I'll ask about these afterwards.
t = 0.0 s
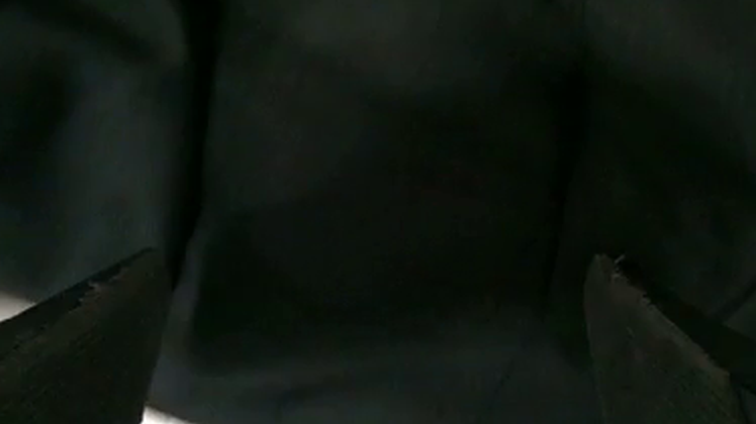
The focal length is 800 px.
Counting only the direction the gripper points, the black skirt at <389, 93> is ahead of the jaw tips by 2.4 centimetres.
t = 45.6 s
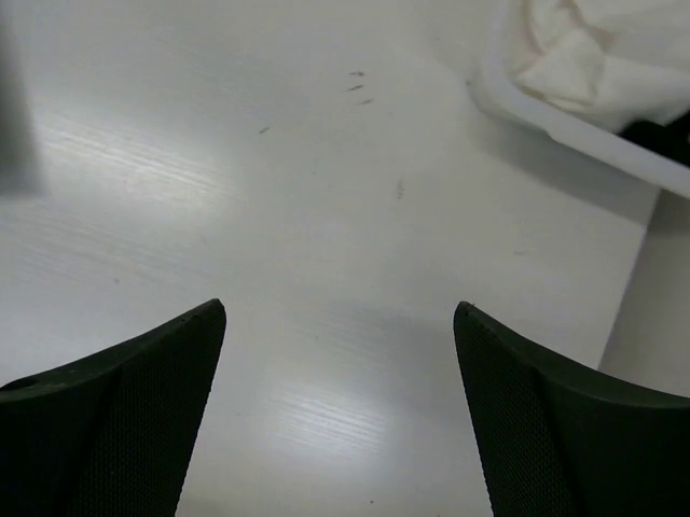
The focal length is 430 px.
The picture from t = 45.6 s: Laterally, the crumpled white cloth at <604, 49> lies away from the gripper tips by 16.7 centimetres to the right.
